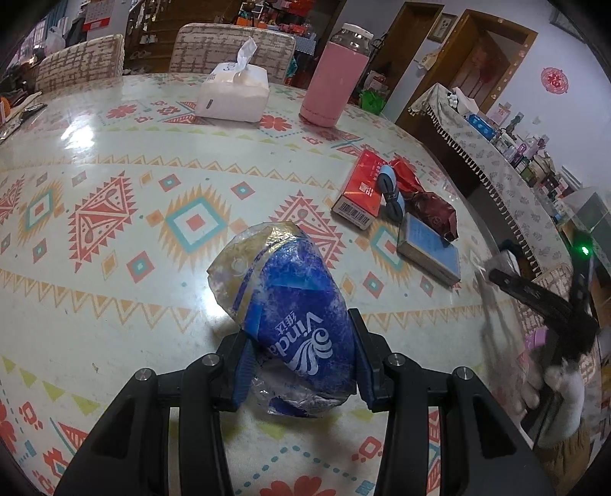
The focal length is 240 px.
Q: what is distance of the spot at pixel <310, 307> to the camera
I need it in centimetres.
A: Its depth is about 9.0 centimetres.
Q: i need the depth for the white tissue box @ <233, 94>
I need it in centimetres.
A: I'd estimate 23.8 centimetres.
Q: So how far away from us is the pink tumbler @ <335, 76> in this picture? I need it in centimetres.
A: Estimated at 27.3 centimetres.
